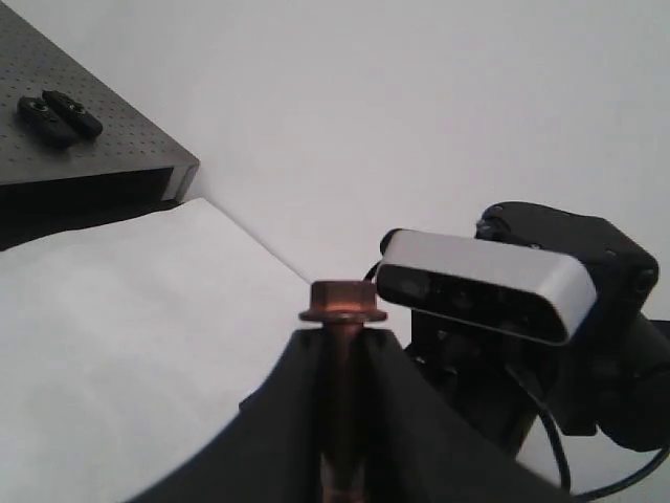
<question>What's the depth of the bolt near (341, 314) in this frame?</question>
<answer>0.11 metres</answer>
<question>Is the spot at (172, 406) less than 0.91 metres away from where the picture was taken?</question>
<answer>yes</answer>
<question>What's the depth of the spot at (332, 64) in this frame?</question>
<answer>0.76 metres</answer>
<question>How much farther away does the spot at (103, 71) sit than the spot at (354, 124)?</question>
<answer>0.17 metres</answer>
<question>Give me the range from the camera to the spot at (536, 436).</question>
<answer>0.72 metres</answer>
<question>For this image, determine the depth of the spot at (172, 92).</question>
<answer>0.88 metres</answer>
<question>Estimate depth: the spot at (299, 181).</question>
<answer>0.82 metres</answer>
<question>How far does the spot at (536, 436) sit from the bolt near (341, 314)?</question>
<answer>0.73 metres</answer>
